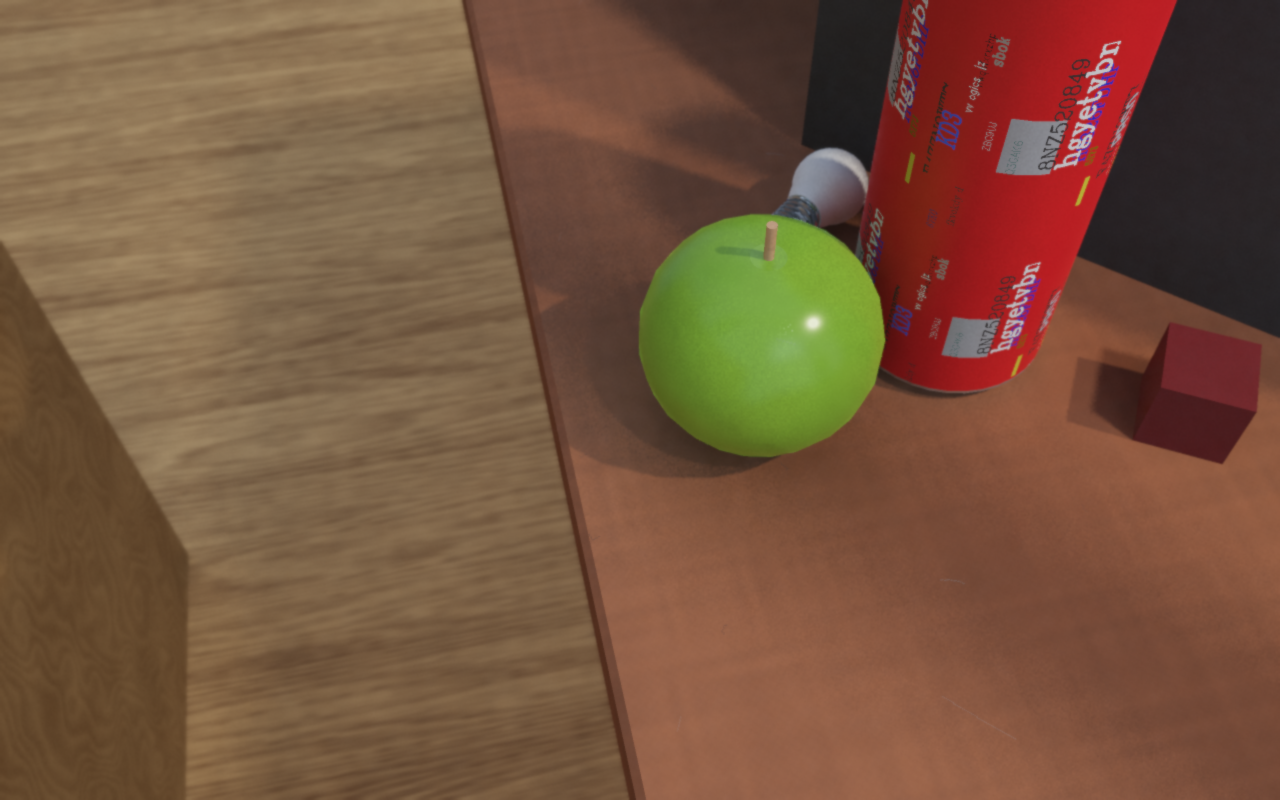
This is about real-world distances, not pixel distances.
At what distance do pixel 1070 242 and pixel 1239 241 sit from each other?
0.069 metres

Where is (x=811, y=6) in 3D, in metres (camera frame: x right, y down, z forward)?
(0.060, -0.137, 0.428)

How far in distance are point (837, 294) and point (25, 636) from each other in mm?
667

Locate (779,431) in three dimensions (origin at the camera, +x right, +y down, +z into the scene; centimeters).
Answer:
(3.2, 0.7, 28.3)

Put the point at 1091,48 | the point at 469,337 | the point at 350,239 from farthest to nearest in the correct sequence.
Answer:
the point at 350,239, the point at 469,337, the point at 1091,48

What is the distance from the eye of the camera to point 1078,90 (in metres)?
0.242

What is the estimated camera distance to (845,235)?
0.360 metres

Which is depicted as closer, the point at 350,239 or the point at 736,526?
the point at 736,526

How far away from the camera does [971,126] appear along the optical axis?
254 mm

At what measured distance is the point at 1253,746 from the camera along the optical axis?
26.6 cm

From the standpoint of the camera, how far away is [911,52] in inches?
10.13

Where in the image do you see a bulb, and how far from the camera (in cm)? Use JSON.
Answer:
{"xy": [826, 189], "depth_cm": 34.6}

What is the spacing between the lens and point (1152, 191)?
326 millimetres

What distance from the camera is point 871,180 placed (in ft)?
0.977

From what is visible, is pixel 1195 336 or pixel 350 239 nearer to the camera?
pixel 1195 336

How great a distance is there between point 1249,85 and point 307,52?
1520mm

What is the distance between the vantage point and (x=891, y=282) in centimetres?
30.1
